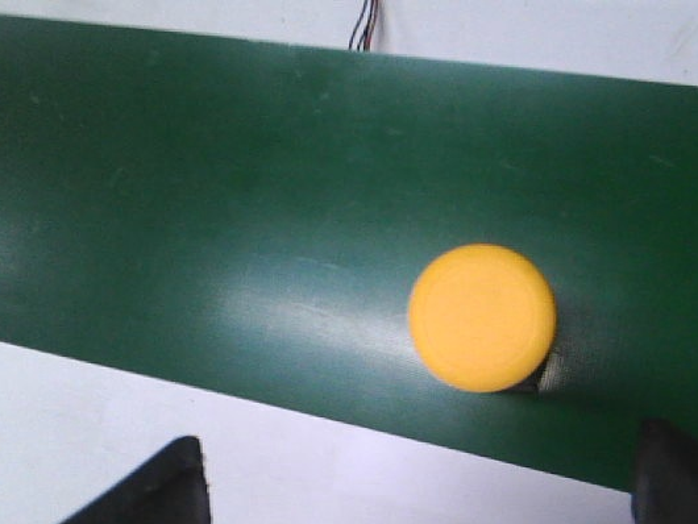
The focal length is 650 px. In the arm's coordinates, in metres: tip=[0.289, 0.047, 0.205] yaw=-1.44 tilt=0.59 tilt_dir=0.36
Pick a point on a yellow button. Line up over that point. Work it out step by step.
Yellow button: pixel (483, 315)
Where the gripper would land: (478, 459)
Gap right in the picture ≈ 0.010 m
Gap up in the picture ≈ 0.035 m
Picture right, in the arm's axes = (cos(yaw), sin(yaw)) = (cos(-1.44), sin(-1.44)) = (0.130, -0.991)
Picture up, in the arm's axes = (-sin(yaw), cos(yaw)) = (0.991, 0.130)
Move = gap right × picture right + gap up × picture up = 0.010 × (0.130, -0.991) + 0.035 × (0.991, 0.130) = (0.036, -0.005) m
Target = tip + move = (0.289, 0.047) + (0.036, -0.005) = (0.325, 0.042) m
Length of the move = √(0.036² + (-0.005)²) = 0.036 m
Lined up to begin with (within 0.02 m)? 0.036 ≥ 0.02, so no
